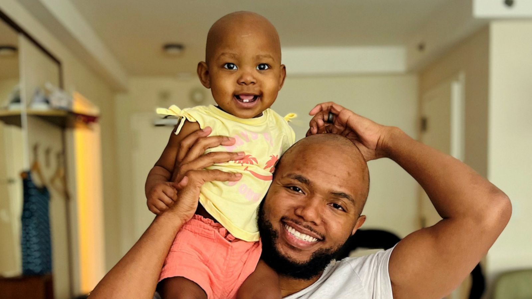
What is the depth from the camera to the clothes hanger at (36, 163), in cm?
250.6
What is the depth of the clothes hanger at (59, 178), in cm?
302.9
